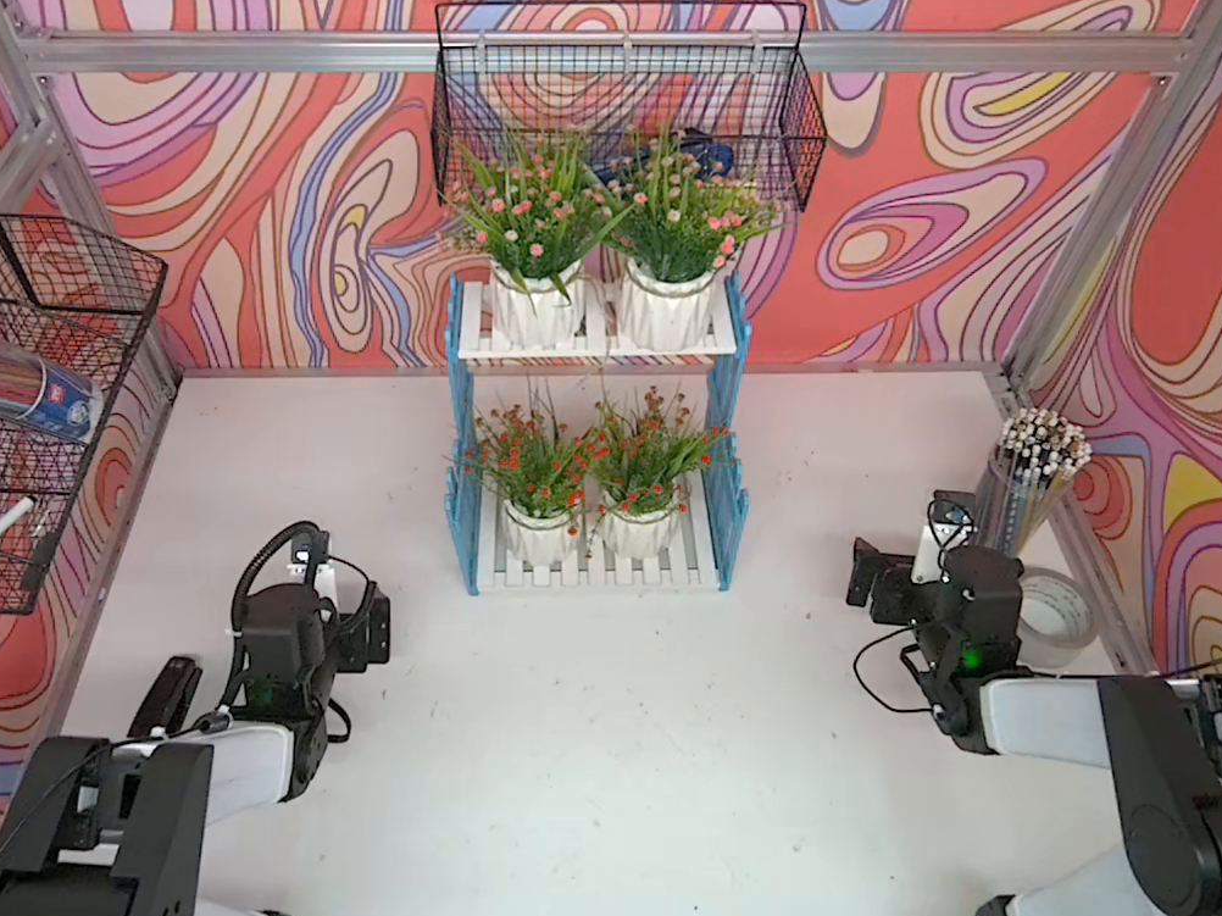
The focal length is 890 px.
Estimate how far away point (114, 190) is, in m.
1.03
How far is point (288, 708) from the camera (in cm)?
72.5
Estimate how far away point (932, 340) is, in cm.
124.6
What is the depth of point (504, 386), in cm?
123.8
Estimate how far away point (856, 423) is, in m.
1.25
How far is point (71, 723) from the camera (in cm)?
92.1
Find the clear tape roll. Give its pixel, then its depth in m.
(1055, 611), 0.987 m
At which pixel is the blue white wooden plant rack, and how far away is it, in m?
(606, 460), 0.928 m
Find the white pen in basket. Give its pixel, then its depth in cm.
(22, 510), 76.2 cm
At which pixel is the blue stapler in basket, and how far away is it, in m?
(707, 154), 0.873 m
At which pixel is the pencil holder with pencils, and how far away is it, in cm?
(1038, 450), 90.0 cm
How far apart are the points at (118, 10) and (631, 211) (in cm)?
56.6
